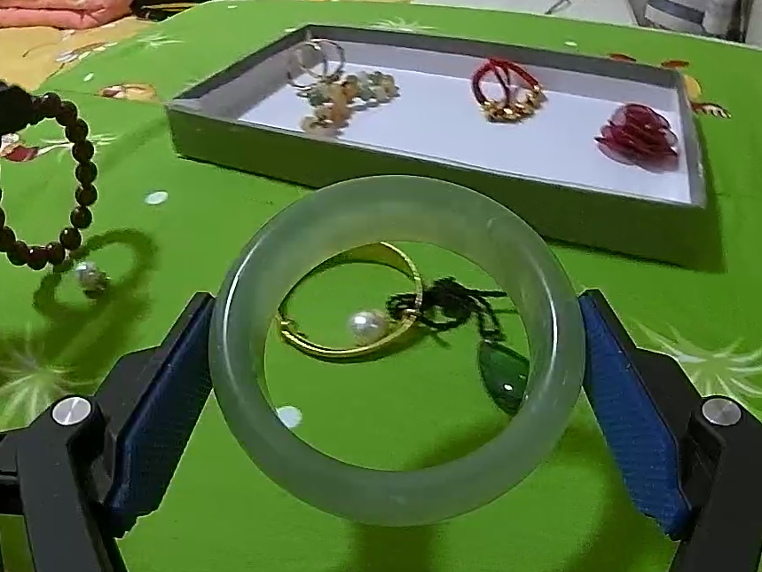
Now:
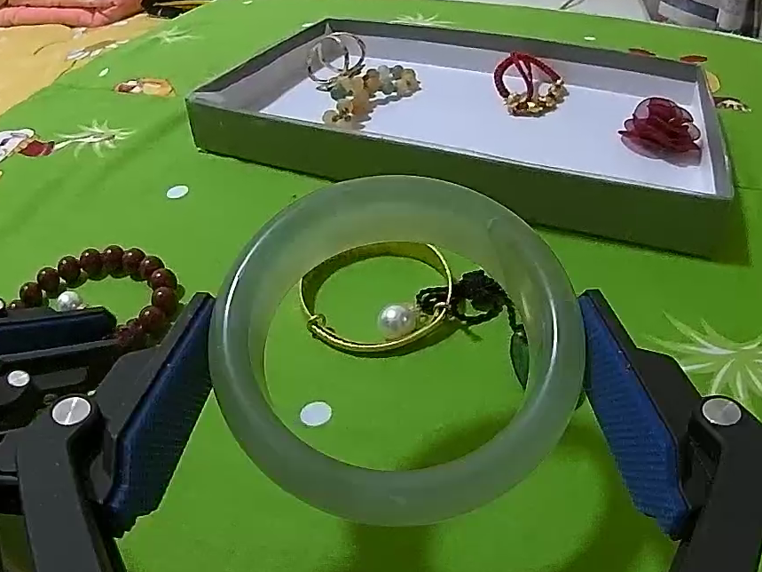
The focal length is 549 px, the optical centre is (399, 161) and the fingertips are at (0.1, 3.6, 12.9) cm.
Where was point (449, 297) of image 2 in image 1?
[418, 303]
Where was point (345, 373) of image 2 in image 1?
[317, 378]
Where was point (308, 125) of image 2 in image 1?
[285, 133]
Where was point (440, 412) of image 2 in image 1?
[421, 416]
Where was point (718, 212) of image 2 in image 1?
[693, 219]
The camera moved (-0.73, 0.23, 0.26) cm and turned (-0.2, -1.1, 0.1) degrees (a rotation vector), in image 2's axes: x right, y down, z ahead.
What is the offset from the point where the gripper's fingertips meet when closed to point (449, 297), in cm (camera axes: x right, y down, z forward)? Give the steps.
Same point in image 1: (418, 303)
Lens distortion: small
Corrected for the turn = (418, 303) rotated by (0.2, 1.1, -0.1) degrees = (429, 301)
Shift in x = 429 - 449 = -20 px
Pixels from centre = 429 - 399 = 30 px
Depth = (focal length * move right - pixels from centre * move ahead) / shift = (549 * (-0.73) - 30 * 0.26) / (-20) = (-400.77 - 7.8) / (-20) = -408.57 / (-20) = 20.4 cm
Right of the camera ~ 1.9 cm
Down from the camera ~ 5.2 cm
From the fingertips = (right, down, depth) - fingertips = (1.9, 5.2, 20.4) - (0.1, 3.6, 12.9) = (1.8, 1.6, 7.5) cm
Between the fingers? no
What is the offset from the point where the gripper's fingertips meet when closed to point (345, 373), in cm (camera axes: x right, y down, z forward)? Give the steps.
Same point in image 1: (317, 378)
Lens distortion: too large to triangulate
Depth ~ 17.9 cm
Right of the camera ~ -1.9 cm
Down from the camera ~ 7.3 cm
From the fingertips = (right, down, depth) - fingertips = (-1.9, 7.3, 17.9) - (0.1, 3.6, 12.9) = (-2.0, 3.7, 5.0) cm
Between the fingers? no
